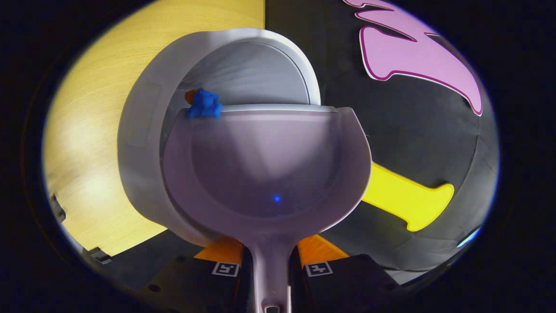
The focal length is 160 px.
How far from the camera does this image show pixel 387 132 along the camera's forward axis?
0.30m

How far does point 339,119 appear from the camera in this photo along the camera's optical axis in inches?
6.51

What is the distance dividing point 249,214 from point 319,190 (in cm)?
7.5

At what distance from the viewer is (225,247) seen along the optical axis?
3.46 inches

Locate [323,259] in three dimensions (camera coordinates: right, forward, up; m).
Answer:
(0.029, 0.072, -0.072)

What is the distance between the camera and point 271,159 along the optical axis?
157 mm

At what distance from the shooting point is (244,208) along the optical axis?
0.14 m

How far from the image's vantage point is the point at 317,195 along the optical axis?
0.15 meters

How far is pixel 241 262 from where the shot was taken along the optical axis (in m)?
0.07

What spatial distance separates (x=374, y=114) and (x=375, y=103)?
32mm

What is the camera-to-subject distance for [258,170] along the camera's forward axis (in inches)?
6.11

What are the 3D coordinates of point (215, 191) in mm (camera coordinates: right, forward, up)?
(-63, 143, -40)

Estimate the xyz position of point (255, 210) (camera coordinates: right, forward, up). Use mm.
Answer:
(-21, 140, -59)

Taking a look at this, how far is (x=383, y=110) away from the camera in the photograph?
0.29 metres
